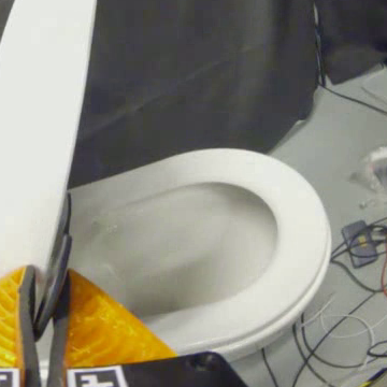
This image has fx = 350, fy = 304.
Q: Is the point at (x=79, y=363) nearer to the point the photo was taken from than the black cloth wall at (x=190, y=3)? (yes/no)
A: Yes
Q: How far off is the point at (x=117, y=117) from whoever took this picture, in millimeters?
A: Its depth is about 717 millimeters.
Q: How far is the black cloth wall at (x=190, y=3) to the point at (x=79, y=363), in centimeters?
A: Best guess: 78.3 centimeters.
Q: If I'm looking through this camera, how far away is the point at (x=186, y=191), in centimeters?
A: Approximately 49.0 centimeters.
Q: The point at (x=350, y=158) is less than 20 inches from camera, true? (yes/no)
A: No
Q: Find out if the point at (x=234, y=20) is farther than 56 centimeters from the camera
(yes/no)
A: Yes
